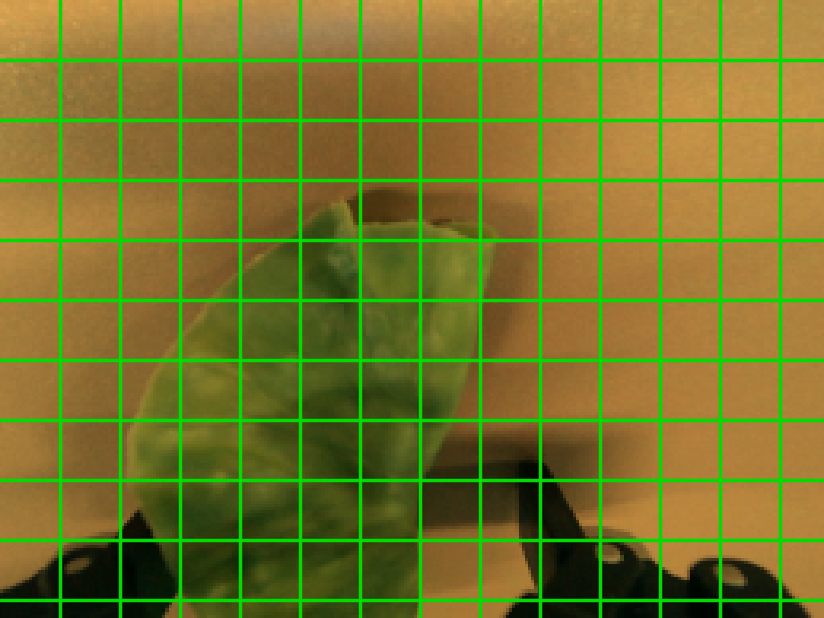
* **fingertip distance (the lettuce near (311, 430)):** 6 cm.
